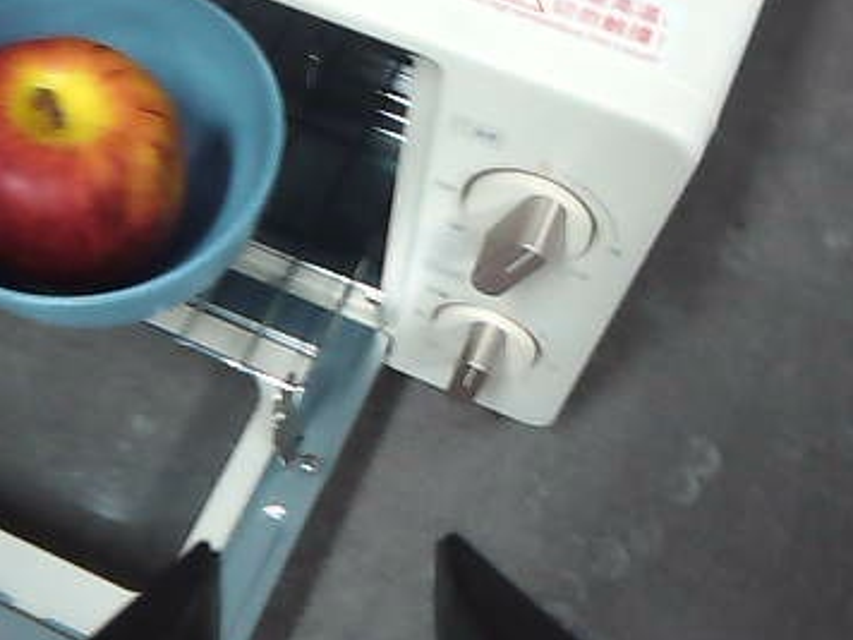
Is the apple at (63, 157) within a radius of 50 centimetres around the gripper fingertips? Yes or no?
Yes

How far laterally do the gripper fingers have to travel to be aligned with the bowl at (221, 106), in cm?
3.4 to the left

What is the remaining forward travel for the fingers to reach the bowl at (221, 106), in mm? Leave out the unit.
253

